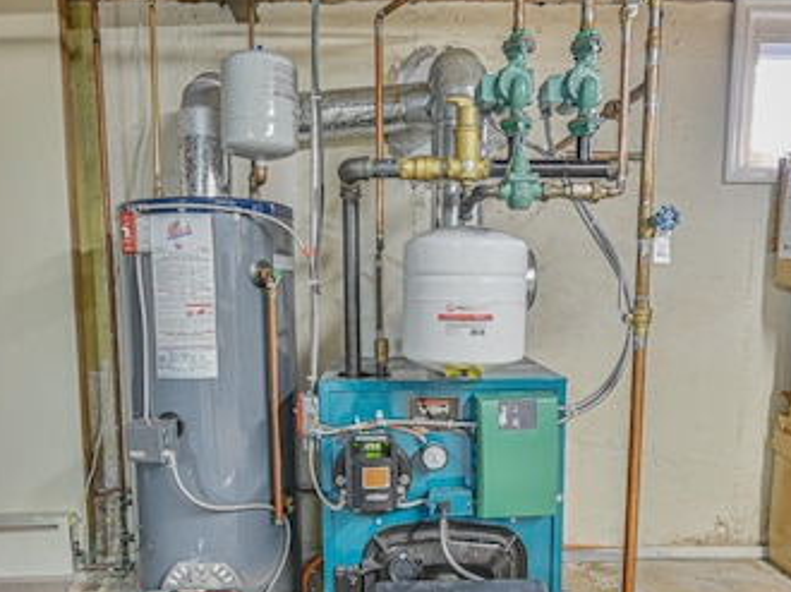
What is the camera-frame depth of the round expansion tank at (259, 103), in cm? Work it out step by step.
Opposite edges: (258, 47), (258, 160)
True span parallel to the image plane ≈ 32.2 cm
Span in the image = 160 - 47 = 113 px
Focal length ≈ 620 px
Distance from the camera = focal length * true span / span in the image = 620 * 32.2 / 113 = 176.7 cm
